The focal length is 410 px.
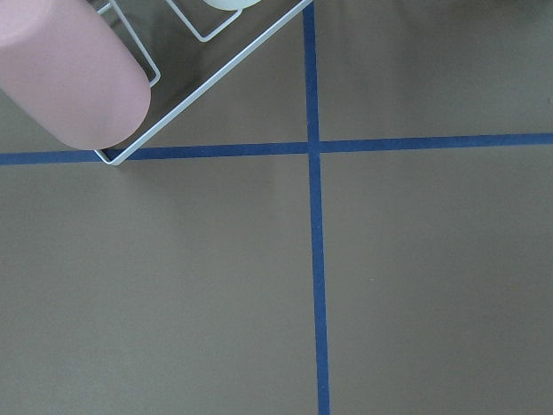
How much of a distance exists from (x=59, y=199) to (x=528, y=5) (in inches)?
17.22

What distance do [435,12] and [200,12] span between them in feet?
0.661

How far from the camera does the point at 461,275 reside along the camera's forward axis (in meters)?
0.355

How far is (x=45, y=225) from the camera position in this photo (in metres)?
0.354

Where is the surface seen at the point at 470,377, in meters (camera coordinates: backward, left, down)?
(-0.356, -0.168, 0.147)

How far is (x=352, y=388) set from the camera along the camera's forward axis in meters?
0.356

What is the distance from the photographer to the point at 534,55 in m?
0.354

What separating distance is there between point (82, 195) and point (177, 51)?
0.483 ft

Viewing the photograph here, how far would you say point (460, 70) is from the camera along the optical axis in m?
0.354

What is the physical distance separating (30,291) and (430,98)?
0.381m

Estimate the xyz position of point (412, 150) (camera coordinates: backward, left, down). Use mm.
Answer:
(-355, -117, -49)

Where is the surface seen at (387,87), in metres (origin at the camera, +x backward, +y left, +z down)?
(-0.354, -0.095, -0.103)

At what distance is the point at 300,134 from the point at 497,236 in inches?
7.53

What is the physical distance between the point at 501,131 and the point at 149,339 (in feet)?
1.155

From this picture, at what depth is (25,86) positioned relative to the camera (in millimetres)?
217

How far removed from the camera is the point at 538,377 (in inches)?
14.01

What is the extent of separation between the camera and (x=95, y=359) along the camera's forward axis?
0.355 metres

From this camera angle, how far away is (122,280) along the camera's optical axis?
0.355m
